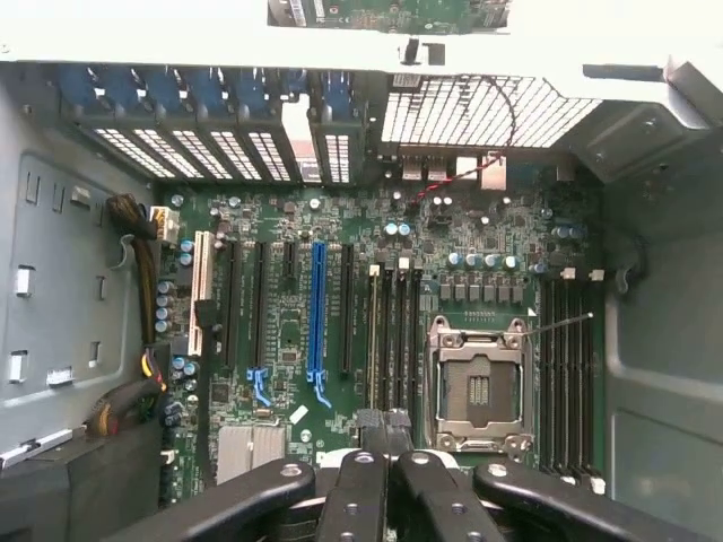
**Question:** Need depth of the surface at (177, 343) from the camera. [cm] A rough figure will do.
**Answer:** Approximately 31 cm

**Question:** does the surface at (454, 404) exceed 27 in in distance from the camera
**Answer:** No

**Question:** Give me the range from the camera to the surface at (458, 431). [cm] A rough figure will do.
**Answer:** Approximately 31 cm

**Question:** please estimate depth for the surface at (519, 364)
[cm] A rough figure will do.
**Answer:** Approximately 31 cm

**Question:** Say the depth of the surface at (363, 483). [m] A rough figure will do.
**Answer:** Approximately 0.09 m

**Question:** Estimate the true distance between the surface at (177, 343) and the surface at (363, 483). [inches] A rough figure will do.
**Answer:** Approximately 10 in

